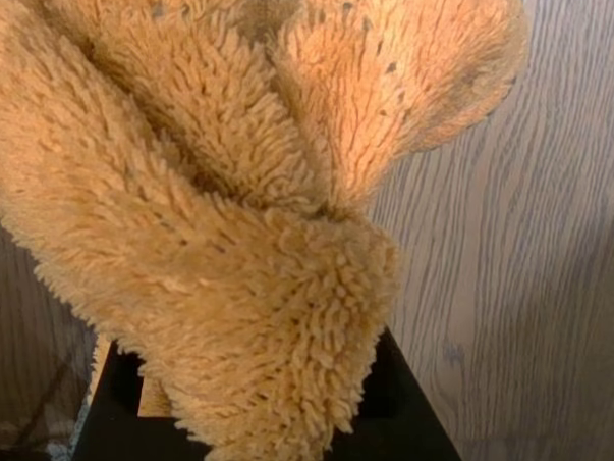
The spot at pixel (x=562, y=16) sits 18.2 inches from the camera.
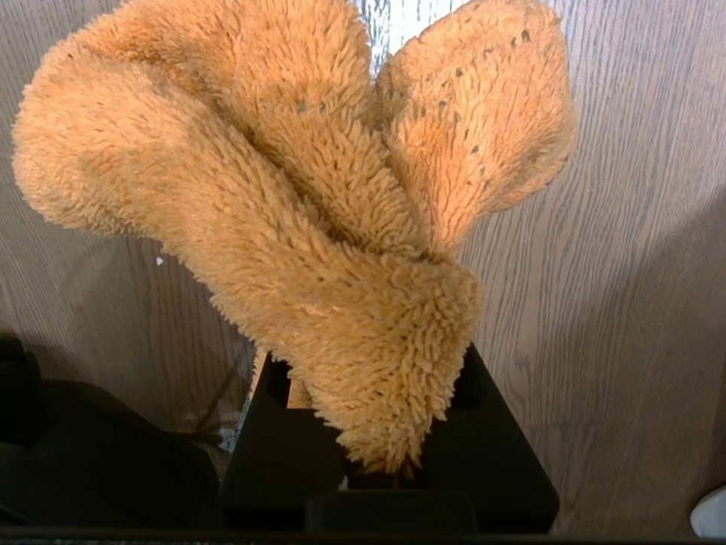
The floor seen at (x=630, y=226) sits 19.4 inches from the camera.
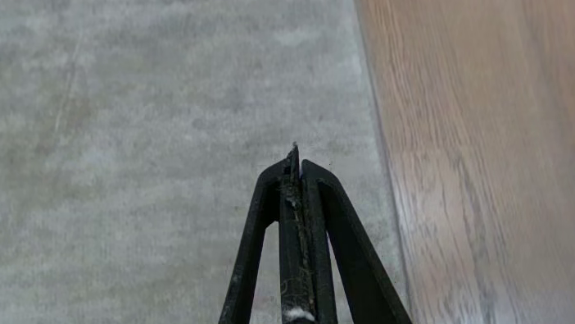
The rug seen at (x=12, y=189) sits 28.1 inches from the camera.
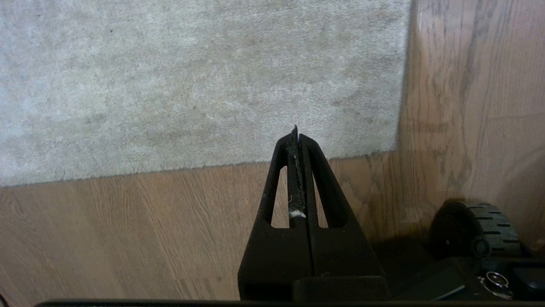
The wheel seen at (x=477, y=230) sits 16.8 inches from the camera.
